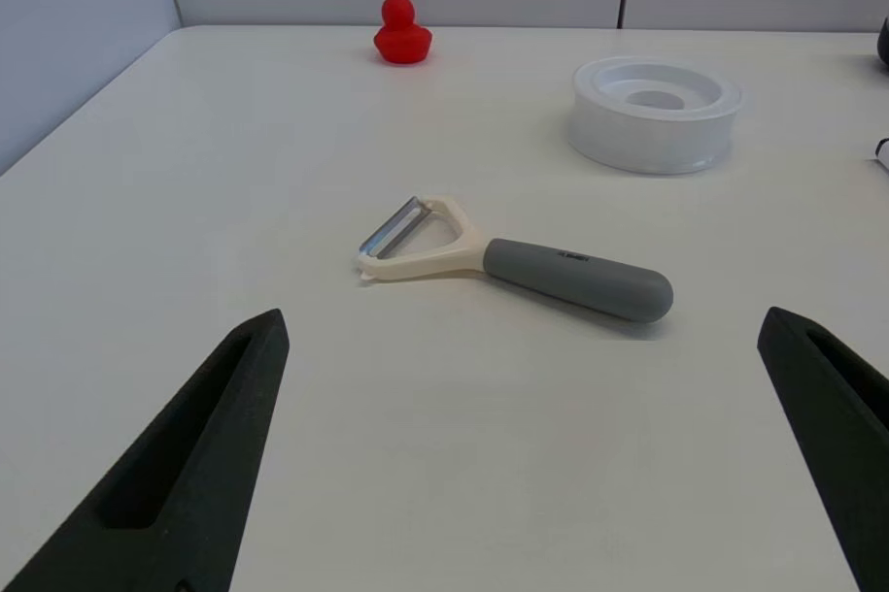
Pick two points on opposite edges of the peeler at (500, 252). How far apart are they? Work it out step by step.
True size ≈ 14.2 cm
Endpoints: (374, 232), (668, 280)
Size in pixels = √((668 − 374)² + (280 − 232)²) = 298 px
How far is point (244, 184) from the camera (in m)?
0.366
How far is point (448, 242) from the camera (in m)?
0.316
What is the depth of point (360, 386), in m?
0.245
